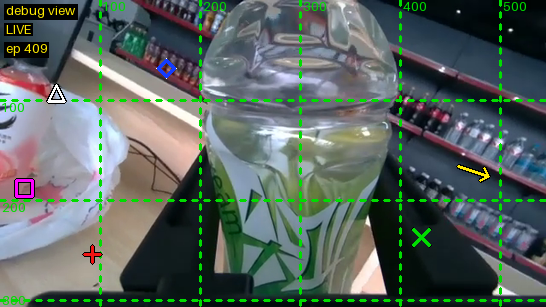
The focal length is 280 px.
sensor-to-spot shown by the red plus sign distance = 35 cm
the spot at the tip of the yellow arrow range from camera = 157 cm
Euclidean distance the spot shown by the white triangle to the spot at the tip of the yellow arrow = 194 cm
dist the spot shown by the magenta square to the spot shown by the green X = 46 cm
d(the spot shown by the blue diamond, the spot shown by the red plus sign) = 160 cm
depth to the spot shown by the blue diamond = 174 cm
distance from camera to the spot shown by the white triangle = 39 cm
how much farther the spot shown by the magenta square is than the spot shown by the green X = 28 cm
